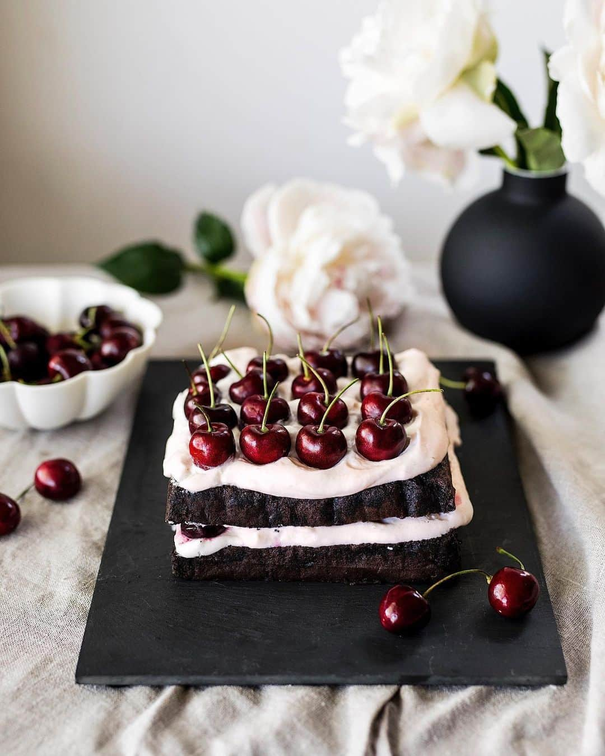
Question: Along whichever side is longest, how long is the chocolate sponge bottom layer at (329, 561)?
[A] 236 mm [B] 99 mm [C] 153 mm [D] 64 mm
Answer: C

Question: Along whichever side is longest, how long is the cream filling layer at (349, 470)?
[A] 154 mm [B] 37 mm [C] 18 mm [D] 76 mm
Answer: A

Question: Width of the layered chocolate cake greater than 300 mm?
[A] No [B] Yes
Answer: A

